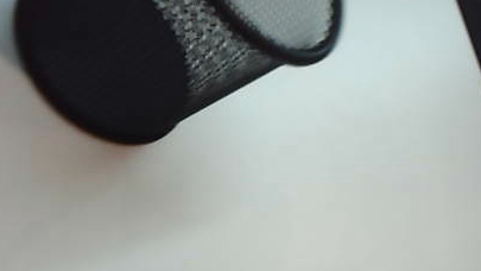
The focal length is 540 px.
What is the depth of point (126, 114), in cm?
23.5
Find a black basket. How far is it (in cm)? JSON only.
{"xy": [150, 21], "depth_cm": 25.7}
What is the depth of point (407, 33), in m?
0.509
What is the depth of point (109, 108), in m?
0.229
